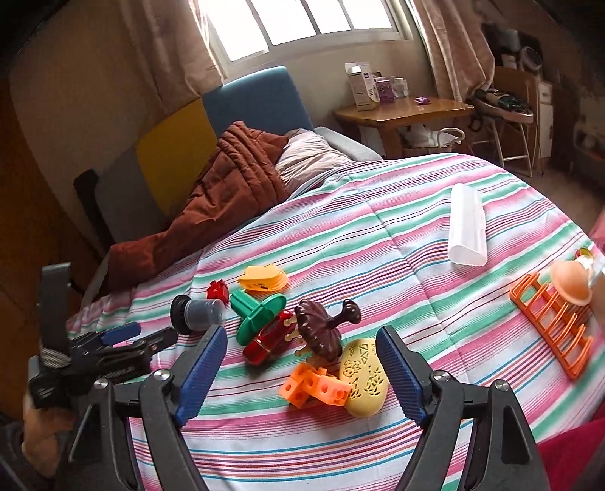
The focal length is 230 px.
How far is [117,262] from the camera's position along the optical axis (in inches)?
16.13

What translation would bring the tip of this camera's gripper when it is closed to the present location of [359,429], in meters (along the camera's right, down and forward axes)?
(0.048, 0.104, 0.027)

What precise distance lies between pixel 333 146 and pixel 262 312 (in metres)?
0.625

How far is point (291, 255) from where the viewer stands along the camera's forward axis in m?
0.349

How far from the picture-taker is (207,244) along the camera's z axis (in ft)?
1.480

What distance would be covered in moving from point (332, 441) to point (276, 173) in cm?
50.6

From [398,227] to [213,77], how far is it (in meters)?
0.947

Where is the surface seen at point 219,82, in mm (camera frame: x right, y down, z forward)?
(-345, -762, 709)

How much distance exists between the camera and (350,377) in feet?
0.564

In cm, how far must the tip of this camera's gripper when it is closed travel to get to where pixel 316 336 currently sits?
6.4

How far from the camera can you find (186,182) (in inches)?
33.45

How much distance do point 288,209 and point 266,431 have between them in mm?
363

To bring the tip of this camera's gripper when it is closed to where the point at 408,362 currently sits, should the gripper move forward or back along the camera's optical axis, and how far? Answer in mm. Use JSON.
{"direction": "back", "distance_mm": 46}

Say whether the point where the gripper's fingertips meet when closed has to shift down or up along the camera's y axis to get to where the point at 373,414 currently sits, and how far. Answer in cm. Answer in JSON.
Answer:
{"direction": "down", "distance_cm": 8.2}

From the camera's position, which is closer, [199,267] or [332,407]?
[332,407]

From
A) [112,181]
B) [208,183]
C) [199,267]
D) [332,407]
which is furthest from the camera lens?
[112,181]

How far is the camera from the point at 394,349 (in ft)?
0.310

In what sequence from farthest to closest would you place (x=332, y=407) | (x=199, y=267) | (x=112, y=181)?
(x=112, y=181), (x=199, y=267), (x=332, y=407)

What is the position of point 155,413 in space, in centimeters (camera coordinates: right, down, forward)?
(-4.7, 4.8, 5.2)

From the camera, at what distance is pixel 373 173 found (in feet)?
1.420

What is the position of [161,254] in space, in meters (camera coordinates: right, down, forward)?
(-0.298, -0.019, 0.433)

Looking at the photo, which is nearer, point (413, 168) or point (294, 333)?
point (294, 333)

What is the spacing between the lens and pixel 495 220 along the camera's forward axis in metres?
0.249

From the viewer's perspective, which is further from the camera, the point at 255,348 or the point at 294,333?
the point at 294,333

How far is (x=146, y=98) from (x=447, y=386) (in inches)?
53.53

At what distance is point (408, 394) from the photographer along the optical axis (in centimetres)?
7.4

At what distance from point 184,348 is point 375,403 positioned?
0.257m
